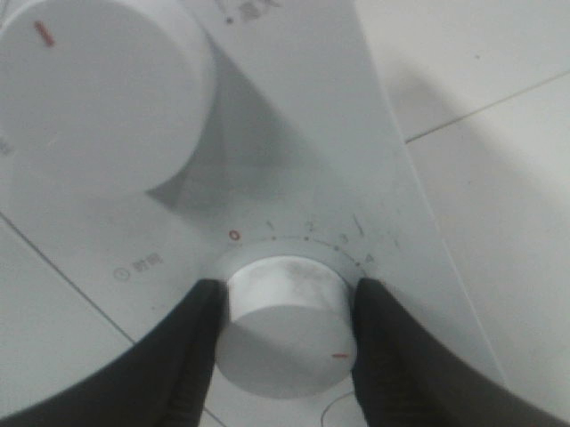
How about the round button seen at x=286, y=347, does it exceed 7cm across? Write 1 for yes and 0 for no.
0

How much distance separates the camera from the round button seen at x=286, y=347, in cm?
10.6cm

